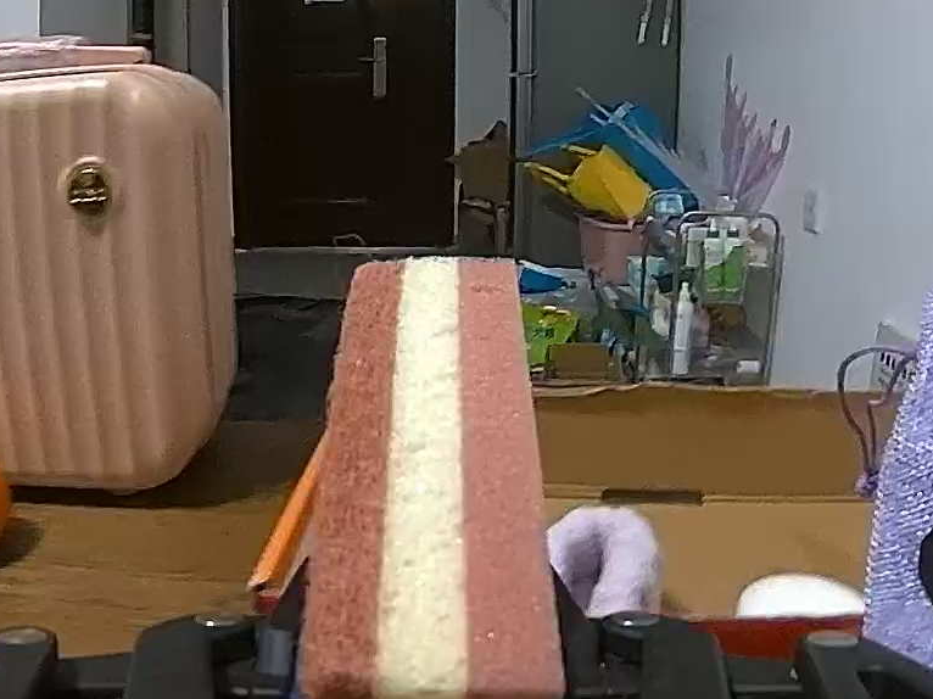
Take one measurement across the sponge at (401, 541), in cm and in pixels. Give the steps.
True span ≈ 2.9 cm
Edge pixels: (314, 541), (543, 541)
Span in the image = 543 - 314 = 229 px
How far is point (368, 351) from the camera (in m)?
0.15
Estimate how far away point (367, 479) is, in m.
0.12
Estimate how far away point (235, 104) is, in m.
4.70
